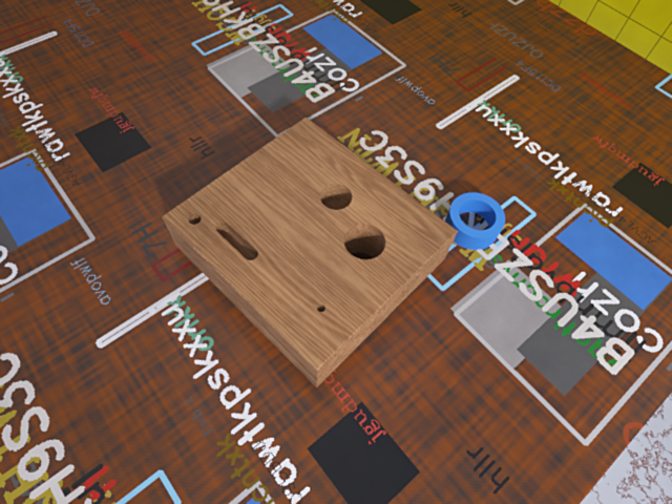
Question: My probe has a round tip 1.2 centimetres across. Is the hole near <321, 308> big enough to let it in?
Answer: No.

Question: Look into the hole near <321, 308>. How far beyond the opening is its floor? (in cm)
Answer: 0.8 centimetres.

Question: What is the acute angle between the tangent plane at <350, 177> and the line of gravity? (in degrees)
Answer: 90°.

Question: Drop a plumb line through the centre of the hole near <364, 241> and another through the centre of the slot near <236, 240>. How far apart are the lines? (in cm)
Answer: 9.6 centimetres.

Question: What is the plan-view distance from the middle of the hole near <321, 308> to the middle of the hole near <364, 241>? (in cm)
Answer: 6.4 centimetres.

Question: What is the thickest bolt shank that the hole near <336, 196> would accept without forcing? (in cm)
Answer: 2.6 centimetres.

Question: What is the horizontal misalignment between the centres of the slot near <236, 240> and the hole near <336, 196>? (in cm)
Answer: 8.6 centimetres.

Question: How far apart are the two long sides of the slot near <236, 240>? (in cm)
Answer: 1.1 centimetres.

